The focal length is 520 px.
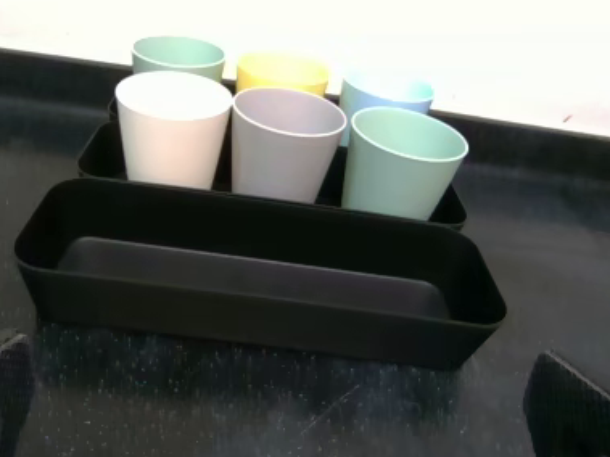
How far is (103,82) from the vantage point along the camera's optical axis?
0.493m

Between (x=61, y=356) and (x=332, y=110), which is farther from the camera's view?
(x=332, y=110)

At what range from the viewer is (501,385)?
312 mm

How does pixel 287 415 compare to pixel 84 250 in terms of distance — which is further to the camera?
pixel 84 250

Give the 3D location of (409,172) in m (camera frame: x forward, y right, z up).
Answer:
(0.351, 0.068, 0.037)

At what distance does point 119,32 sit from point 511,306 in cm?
43.0

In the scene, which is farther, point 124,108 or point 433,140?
point 433,140

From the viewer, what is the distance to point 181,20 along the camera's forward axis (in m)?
0.499

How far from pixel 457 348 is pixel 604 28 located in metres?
0.415

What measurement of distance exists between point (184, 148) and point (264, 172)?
5.5 cm

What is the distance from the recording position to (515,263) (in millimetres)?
422

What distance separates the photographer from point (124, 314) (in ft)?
0.880

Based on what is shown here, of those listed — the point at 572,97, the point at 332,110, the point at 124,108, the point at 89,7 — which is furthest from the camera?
the point at 572,97

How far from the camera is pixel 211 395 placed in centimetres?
26.4

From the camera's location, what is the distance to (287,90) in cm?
38.6

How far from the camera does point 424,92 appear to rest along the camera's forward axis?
18.29 inches

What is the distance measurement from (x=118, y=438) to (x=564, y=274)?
1.140 feet

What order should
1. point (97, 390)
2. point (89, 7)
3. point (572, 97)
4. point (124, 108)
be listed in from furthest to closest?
1. point (572, 97)
2. point (89, 7)
3. point (124, 108)
4. point (97, 390)

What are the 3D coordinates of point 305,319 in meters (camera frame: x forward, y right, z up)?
(0.281, -0.001, -0.048)

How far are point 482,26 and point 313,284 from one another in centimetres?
34.2

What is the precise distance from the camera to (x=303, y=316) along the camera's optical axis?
27.9cm

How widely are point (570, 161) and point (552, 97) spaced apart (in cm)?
7.1

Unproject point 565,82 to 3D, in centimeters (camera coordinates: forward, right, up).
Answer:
(56.5, 27.1, 15.3)
